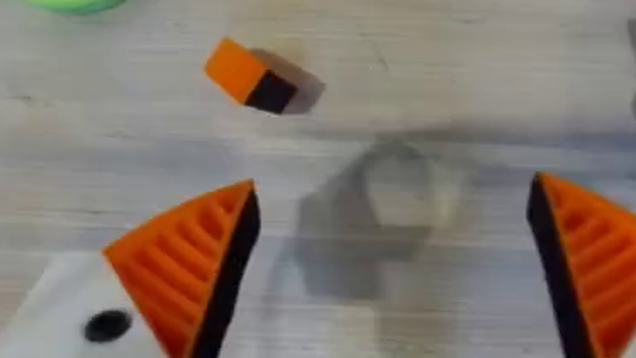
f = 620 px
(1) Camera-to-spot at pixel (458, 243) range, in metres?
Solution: 0.343
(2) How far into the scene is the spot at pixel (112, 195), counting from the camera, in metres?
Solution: 0.364
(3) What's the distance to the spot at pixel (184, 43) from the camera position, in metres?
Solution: 0.356
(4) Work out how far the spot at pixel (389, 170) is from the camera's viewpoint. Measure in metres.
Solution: 0.346
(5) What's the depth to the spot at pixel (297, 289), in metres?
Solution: 0.354
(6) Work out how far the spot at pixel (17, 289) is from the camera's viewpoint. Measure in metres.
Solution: 0.373
